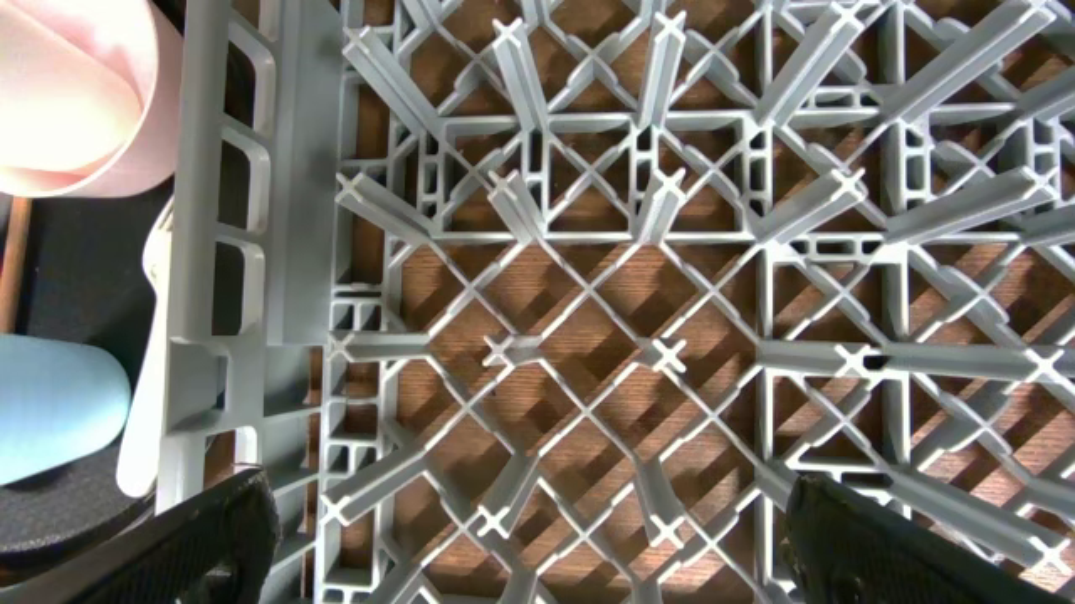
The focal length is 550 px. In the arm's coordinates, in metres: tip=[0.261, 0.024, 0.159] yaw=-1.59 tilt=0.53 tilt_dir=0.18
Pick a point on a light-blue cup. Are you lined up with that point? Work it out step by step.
Light-blue cup: pixel (64, 386)
Going straight down, the gripper lands at: (573, 411)
Offset right in the picture ≈ -0.236 m
Offset up in the picture ≈ 0.007 m
Picture right, in the arm's axes = (cos(yaw), sin(yaw)) = (cos(-1.59), sin(-1.59)) = (-0.019, -1.000)
Picture up, in the arm's axes = (-sin(yaw), cos(yaw)) = (1.000, -0.019)
Move = offset right × picture right + offset up × picture up = -0.236 × (-0.019, -1.000) + 0.007 × (1.000, -0.019) = (0.011, 0.236) m
Target = tip + move = (0.261, 0.024) + (0.011, 0.236) = (0.272, 0.260) m
Length of the move = √(0.011² + 0.236²) = 0.236 m
Lined up (within 0.02 m)? 0.236 ≥ 0.02, so no
